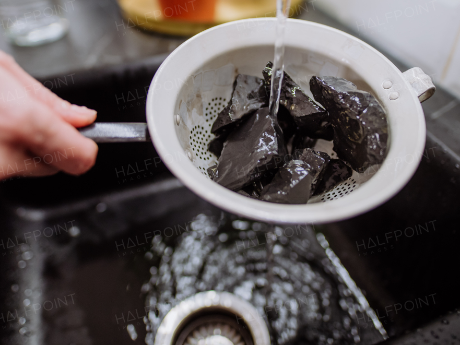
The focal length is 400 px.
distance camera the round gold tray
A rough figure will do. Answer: The round gold tray appears at a camera distance of 534 mm.
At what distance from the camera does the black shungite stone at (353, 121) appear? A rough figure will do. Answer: In camera coordinates, the black shungite stone at (353, 121) has a depth of 273 mm.
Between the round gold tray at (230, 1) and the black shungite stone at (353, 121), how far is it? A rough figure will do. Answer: Measured point to point, the black shungite stone at (353, 121) and the round gold tray at (230, 1) are 323 mm apart.
